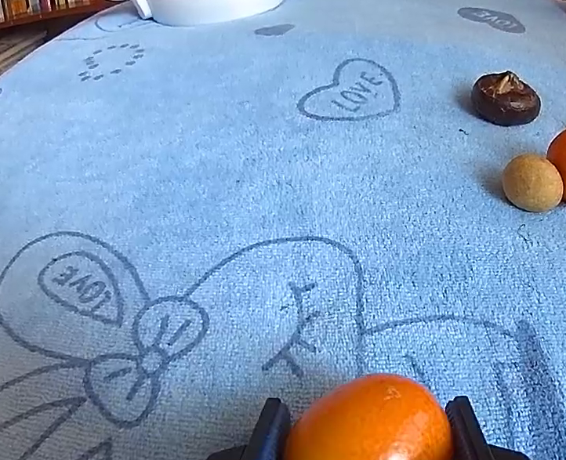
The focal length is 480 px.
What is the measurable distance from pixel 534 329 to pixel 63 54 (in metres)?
0.388

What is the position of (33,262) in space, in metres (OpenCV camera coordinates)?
(-0.107, 0.010, 0.185)

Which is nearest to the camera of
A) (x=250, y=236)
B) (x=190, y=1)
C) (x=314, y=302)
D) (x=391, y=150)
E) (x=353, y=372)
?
(x=353, y=372)

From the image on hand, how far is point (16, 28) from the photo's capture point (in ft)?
5.214

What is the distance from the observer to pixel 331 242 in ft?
0.605

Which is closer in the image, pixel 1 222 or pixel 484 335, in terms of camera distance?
pixel 484 335

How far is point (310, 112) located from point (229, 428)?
18.3 centimetres

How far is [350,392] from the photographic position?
0.331 feet

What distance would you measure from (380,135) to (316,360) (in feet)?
0.456

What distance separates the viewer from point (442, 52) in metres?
0.323

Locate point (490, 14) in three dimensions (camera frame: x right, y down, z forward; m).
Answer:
(0.195, -0.222, 0.417)

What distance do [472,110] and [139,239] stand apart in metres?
0.197

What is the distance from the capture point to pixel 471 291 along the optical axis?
0.161 m

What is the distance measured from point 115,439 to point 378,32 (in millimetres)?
336

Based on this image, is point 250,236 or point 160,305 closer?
point 160,305

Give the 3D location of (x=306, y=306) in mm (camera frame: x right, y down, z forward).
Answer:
(8, 26, 161)

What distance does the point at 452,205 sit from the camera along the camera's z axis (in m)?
0.198

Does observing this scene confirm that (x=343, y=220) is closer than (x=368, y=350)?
No

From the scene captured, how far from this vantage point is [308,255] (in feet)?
0.591

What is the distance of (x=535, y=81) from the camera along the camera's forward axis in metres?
0.294

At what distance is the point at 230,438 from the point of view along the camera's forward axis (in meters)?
0.125

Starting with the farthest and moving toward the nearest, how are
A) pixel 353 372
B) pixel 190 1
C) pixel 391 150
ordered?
1. pixel 190 1
2. pixel 391 150
3. pixel 353 372

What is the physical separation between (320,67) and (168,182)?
142 mm
